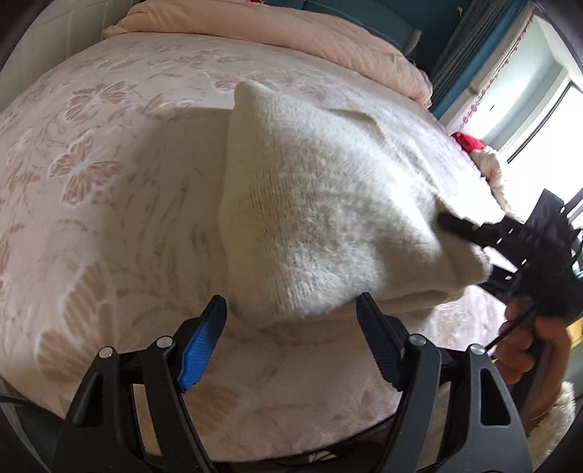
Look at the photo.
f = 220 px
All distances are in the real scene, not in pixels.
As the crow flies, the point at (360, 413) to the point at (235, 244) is 14.5 cm.
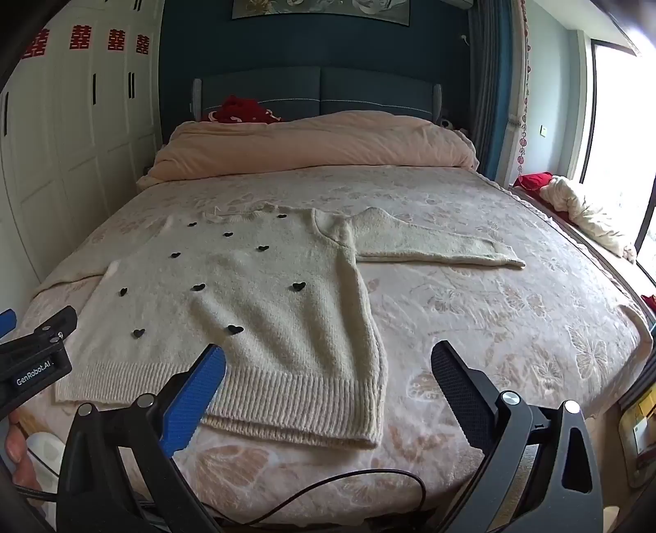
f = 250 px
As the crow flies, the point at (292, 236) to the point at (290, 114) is 144.4 cm.
